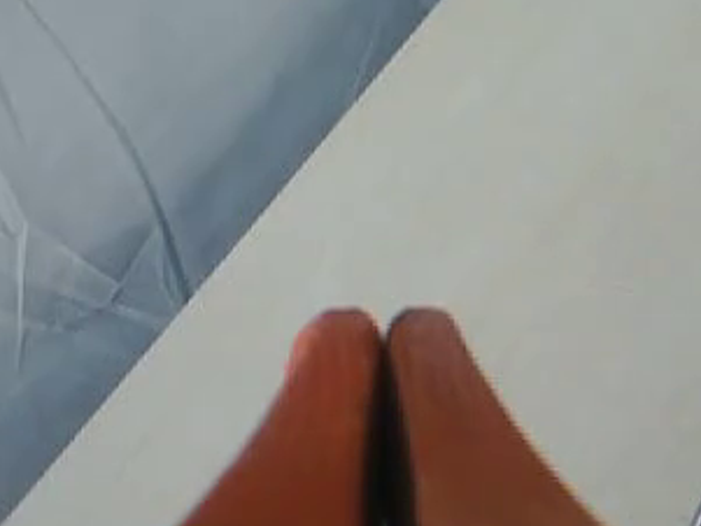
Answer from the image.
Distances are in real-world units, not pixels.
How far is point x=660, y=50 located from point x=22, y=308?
349 mm.
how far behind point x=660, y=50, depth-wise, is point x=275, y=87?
120 mm.
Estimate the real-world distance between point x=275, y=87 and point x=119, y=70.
95 mm.
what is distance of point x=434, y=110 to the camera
590 mm.
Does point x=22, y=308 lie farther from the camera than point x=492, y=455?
Yes.
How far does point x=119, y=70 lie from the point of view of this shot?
576 mm.
